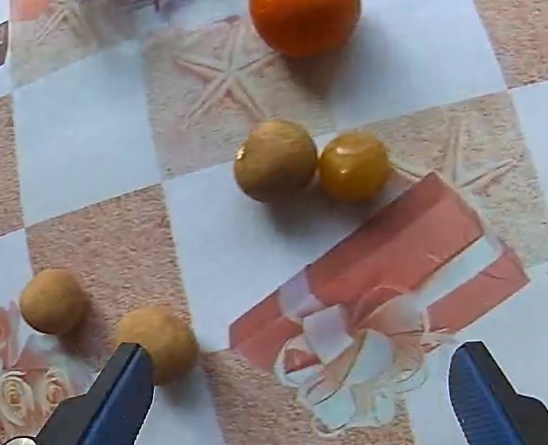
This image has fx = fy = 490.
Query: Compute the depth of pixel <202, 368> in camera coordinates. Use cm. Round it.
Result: ~17 centimeters
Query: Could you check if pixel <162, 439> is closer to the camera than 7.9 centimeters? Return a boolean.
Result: False
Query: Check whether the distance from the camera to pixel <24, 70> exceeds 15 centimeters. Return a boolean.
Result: True
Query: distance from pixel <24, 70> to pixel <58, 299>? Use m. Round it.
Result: ~0.11 meters
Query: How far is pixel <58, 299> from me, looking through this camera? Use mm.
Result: ~163 millimeters
